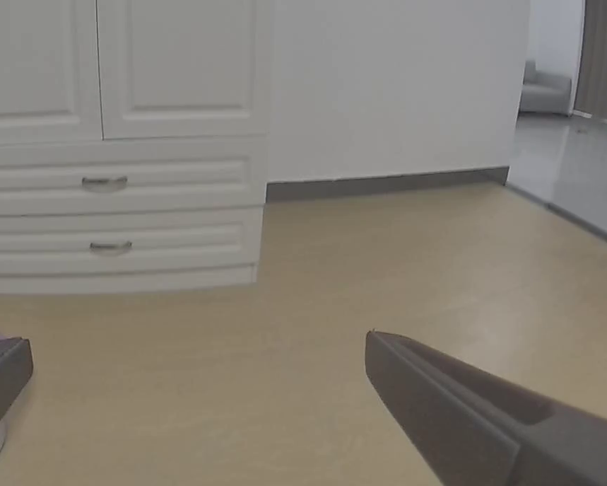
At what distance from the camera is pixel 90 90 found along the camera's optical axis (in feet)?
2.103

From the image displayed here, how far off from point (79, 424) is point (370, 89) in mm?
1548

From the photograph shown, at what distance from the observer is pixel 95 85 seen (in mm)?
641

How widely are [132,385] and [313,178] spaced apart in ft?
3.851

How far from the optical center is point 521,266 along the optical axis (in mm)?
1337

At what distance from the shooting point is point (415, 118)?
169.6cm

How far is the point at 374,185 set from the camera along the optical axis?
71.30 inches

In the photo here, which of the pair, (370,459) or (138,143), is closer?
(370,459)

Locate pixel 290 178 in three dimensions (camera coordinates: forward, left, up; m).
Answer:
(1.602, 0.050, 0.276)

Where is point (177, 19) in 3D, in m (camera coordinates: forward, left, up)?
(0.641, 0.247, 0.465)

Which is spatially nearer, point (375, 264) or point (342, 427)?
point (342, 427)

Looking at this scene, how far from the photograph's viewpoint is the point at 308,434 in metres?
0.705

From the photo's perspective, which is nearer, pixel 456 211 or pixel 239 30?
pixel 239 30

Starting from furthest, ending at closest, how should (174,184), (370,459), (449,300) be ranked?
(449,300), (174,184), (370,459)

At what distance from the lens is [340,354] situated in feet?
2.952

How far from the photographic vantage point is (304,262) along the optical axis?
1225mm

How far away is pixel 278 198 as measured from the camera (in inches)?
63.67

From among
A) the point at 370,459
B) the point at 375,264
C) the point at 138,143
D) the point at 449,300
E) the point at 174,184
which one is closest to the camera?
the point at 370,459

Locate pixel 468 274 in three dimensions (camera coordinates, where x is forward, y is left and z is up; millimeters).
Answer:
(1271, -561, -117)

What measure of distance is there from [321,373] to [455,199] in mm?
1333

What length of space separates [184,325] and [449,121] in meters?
1.572

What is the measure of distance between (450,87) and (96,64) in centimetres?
161.6

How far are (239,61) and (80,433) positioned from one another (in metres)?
0.837
